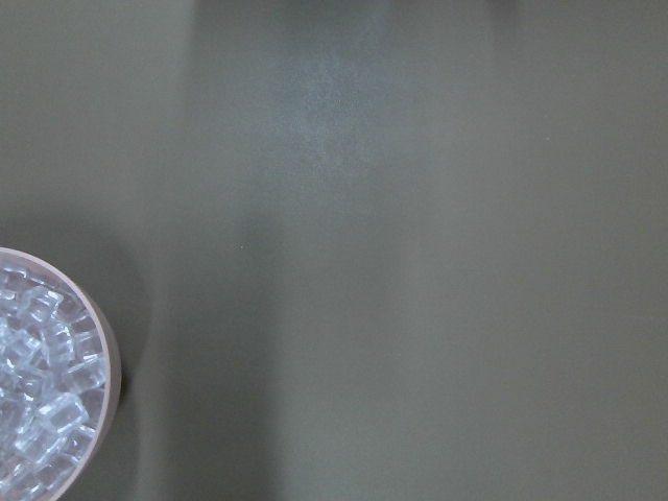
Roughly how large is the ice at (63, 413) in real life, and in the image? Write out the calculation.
Physical span ≈ 2.5 cm
Endpoints: (54, 399), (73, 427)
Apparent span = √((73 - 54)² + (427 - 399)²) = 34 px
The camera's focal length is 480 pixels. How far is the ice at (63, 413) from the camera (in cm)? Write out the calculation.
Depth = focal length × physical span / apparent span = 480 × 2.5 / 34 = 35.3 cm
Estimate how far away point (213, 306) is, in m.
0.436
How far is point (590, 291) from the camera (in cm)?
45.0
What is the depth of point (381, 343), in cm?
43.5
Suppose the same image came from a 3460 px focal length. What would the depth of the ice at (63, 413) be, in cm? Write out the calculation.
Depth = focal length × physical span / apparent span = 3460 × 2.5 / 34 = 254.4 cm
